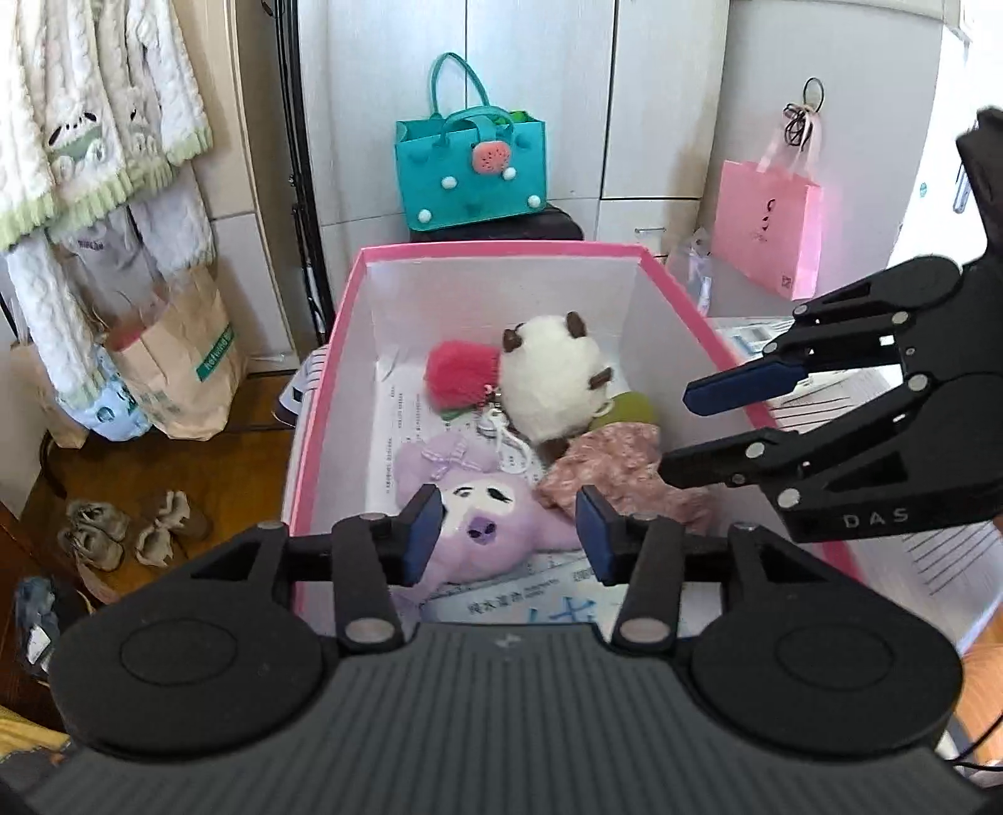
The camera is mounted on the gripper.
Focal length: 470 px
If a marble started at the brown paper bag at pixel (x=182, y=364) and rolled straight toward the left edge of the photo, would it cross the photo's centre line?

no

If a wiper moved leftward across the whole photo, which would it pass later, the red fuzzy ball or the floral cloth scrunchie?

the red fuzzy ball

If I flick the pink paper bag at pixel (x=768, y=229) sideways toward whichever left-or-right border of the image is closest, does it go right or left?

right

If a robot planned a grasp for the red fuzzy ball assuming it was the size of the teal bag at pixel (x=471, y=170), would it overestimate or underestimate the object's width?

overestimate

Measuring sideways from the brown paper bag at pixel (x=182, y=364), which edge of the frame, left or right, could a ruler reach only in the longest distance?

right

